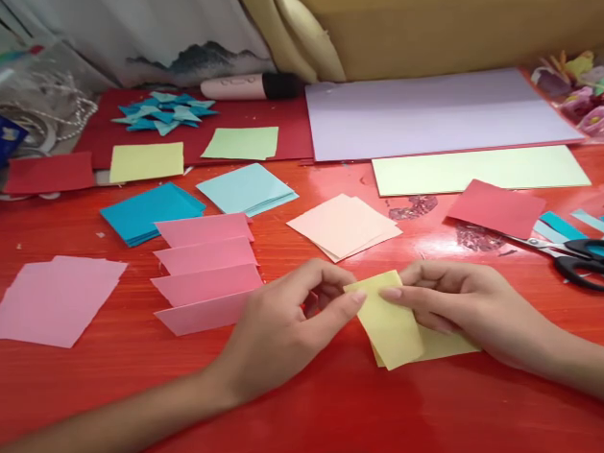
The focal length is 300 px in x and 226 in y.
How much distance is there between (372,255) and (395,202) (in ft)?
0.285

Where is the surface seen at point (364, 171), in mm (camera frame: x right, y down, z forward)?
(69, -76, 346)

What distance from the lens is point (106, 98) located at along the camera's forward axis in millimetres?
492

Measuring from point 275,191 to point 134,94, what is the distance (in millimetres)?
323

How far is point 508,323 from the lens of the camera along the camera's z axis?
14.4 centimetres

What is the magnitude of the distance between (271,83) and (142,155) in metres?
0.218

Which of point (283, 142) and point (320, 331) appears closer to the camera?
point (320, 331)

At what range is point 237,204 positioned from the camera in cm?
32.2

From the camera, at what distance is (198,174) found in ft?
1.216

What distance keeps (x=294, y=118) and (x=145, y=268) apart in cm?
30.7

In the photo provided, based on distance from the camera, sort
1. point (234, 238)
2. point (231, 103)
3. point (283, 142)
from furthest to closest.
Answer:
1. point (231, 103)
2. point (283, 142)
3. point (234, 238)

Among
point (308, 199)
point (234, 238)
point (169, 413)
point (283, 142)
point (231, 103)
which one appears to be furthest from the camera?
point (231, 103)

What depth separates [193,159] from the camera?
0.388 m

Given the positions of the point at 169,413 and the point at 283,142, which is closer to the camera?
the point at 169,413

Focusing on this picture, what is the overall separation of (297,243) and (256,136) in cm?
21.9

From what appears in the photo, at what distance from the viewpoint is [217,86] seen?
0.473m

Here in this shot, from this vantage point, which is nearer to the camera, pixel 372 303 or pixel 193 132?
pixel 372 303

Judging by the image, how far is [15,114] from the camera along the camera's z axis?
439 millimetres

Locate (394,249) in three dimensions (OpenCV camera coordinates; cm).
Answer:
(8.2, 2.7, 26.4)

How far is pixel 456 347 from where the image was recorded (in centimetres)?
19.1

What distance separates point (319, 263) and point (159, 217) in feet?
0.698

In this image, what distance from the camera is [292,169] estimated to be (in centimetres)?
36.1

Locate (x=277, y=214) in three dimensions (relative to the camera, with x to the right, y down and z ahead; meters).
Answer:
(-0.023, -0.014, 0.312)
